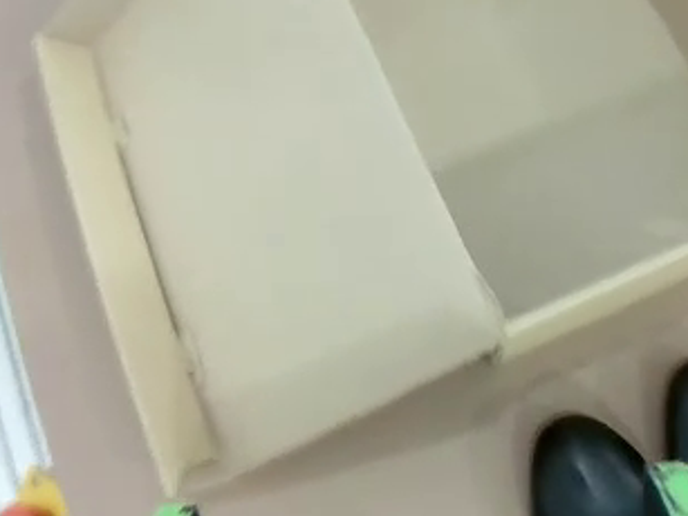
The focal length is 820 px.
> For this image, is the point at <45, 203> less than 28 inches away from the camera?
yep
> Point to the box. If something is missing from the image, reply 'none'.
<586, 88>
